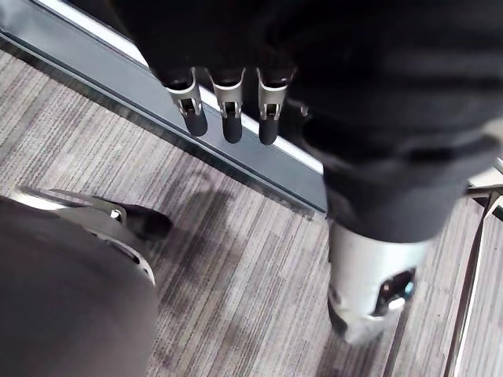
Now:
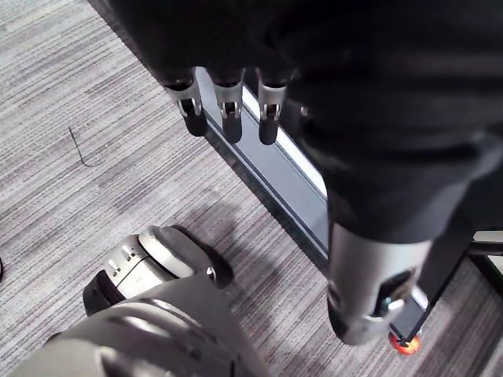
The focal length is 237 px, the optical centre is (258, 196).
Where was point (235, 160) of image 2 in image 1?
[128, 110]
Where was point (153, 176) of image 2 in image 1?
[41, 155]
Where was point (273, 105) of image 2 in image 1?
on the gripper
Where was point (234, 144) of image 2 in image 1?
[105, 87]
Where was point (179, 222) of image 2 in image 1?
[93, 192]
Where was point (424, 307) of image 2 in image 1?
hidden
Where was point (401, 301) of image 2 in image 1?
on the gripper
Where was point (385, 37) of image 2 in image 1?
on the gripper
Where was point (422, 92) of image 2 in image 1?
on the gripper
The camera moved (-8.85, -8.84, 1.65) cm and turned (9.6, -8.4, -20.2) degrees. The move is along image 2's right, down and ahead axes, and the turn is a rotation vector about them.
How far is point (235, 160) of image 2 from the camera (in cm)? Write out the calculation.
Same point in image 1: (128, 110)
Lens distortion: small
With the camera's turn undone = (128, 110) rotated by (-9.6, 8.4, 20.2) degrees = (201, 126)
Shift in x = 201 - 235 = -34 px
Pixels from centre = 201 - 258 = -57 px
Depth = (focal length · move right - pixels from centre · move ahead) / shift = (237 · (-8.85) - (-57) · 1.65) / (-34) = (-2097.45 - (-94.05)) / (-34) = -2003.4 / (-34) = 58.9 cm
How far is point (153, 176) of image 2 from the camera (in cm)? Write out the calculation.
Same point in image 1: (41, 155)
Lens distortion: small
With the camera's turn undone = (41, 155) rotated by (-9.6, 8.4, 20.2) degrees = (120, 140)
Shift in y = 140 - 176 = -36 px
Pixels from centre = 140 - 196 = -56 px
Depth = (focal length · move down - pixels from centre · move ahead) / shift = (237 · (-8.84) - (-56) · 1.65) / (-36) = (-2095.08 - (-92.4)) / (-36) = -2002.68 / (-36) = 55.6 cm
